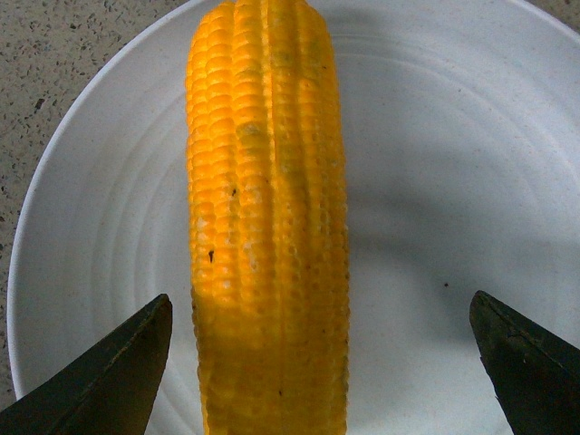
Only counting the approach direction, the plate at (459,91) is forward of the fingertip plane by 6.6 centimeters.
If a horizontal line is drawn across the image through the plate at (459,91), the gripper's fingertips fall below it.
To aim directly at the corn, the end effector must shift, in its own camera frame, up.
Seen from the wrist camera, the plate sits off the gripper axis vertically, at 4.5 centimeters up.
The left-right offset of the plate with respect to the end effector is 5.6 centimeters to the right.
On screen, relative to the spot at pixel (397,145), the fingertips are lower.
